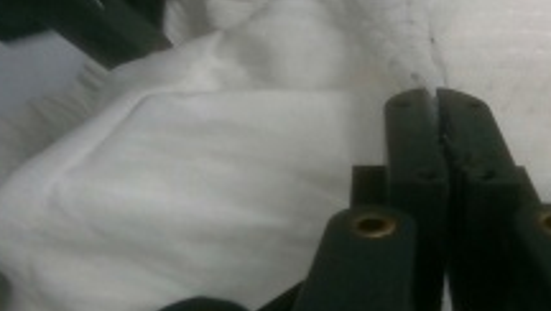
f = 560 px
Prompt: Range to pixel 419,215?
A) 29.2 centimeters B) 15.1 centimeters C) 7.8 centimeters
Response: C

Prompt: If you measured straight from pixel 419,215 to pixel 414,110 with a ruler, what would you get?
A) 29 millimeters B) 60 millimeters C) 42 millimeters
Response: A

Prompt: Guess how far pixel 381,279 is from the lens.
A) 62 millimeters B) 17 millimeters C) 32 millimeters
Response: A

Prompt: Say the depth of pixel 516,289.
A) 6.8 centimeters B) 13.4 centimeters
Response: A

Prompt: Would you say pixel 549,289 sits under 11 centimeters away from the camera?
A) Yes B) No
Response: A

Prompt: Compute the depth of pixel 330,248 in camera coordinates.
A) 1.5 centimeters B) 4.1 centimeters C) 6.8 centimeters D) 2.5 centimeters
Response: C

